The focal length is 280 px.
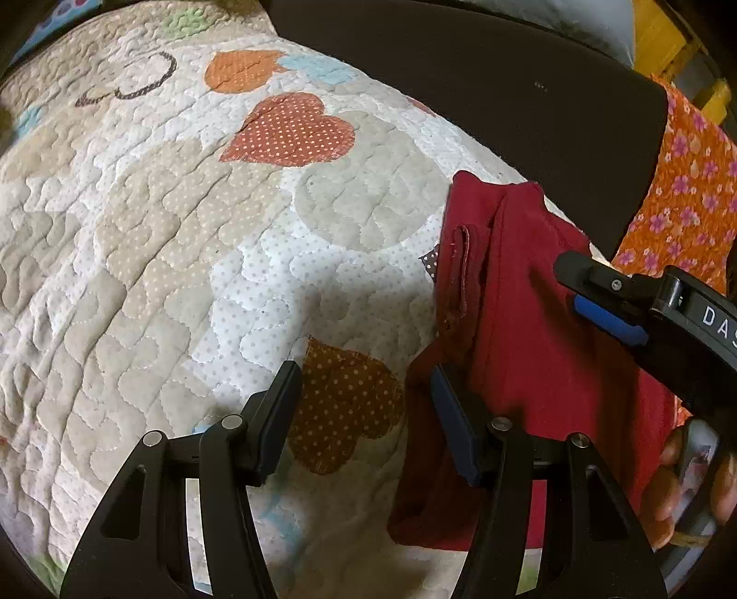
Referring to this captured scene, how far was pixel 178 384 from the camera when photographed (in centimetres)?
10.2

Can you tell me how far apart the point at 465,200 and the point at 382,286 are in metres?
0.080

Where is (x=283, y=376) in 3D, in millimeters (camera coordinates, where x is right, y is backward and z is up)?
(-30, -101, -28)

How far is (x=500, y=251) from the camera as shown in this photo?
0.136 meters

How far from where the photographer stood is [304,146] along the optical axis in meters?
0.166

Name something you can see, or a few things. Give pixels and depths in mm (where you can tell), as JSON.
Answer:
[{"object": "quilted bedspread", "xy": [193, 240], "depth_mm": 124}, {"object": "orange floral cloth", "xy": [687, 192]}]

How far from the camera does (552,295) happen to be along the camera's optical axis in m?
0.142

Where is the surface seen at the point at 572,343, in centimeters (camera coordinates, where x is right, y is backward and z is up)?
(12.1, -13.3, -2.4)

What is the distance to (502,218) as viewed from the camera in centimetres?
14.8

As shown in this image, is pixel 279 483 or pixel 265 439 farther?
pixel 279 483

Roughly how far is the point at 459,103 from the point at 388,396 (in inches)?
12.94

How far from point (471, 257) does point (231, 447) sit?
0.432ft

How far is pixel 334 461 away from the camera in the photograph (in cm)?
11.5

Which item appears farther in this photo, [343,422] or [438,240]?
[438,240]

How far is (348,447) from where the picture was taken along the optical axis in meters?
0.120

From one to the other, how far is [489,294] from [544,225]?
92mm

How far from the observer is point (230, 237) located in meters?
0.132

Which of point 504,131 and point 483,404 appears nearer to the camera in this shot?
point 483,404
